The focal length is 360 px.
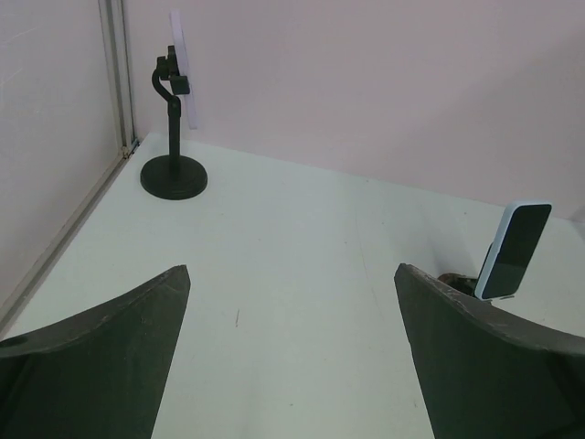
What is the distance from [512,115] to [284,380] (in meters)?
0.617

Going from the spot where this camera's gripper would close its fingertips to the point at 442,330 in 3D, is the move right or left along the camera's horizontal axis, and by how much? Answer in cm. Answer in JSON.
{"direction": "right", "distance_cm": 4.4}

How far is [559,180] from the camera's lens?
752 millimetres

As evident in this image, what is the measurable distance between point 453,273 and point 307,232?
261 millimetres

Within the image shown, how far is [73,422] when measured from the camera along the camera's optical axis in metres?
0.074

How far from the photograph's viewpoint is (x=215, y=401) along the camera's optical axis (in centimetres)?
38.3

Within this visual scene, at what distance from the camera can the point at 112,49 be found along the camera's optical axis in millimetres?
589

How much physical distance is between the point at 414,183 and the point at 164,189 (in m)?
0.509

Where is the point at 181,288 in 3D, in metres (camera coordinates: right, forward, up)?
(-0.046, 0.142, -0.026)

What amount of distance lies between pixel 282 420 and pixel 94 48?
23.31 inches

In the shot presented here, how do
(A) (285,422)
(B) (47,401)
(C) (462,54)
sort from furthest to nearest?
(C) (462,54) → (A) (285,422) → (B) (47,401)

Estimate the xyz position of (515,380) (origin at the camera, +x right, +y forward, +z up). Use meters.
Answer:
(0.042, 0.068, -0.030)

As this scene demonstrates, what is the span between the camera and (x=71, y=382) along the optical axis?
0.074 metres

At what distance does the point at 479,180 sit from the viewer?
760mm

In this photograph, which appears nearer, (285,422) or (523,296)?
(285,422)

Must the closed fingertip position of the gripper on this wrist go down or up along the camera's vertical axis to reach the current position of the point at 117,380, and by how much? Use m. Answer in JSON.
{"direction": "down", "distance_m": 0.023}

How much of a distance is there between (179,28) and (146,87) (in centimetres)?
25.6

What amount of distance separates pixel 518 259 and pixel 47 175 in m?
0.660

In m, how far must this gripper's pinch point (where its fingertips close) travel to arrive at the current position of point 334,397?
0.327

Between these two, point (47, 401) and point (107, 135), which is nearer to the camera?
point (47, 401)

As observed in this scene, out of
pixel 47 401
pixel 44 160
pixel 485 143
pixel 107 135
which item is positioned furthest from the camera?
pixel 485 143

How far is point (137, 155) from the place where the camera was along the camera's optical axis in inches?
25.90

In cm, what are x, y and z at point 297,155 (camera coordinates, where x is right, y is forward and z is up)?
(0.4, 73.8, 13.9)

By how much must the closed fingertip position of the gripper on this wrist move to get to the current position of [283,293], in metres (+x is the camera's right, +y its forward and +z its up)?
(-0.015, 0.356, -0.082)

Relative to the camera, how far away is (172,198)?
59.5 centimetres

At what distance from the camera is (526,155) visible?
715 mm

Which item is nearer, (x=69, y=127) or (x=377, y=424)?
(x=377, y=424)
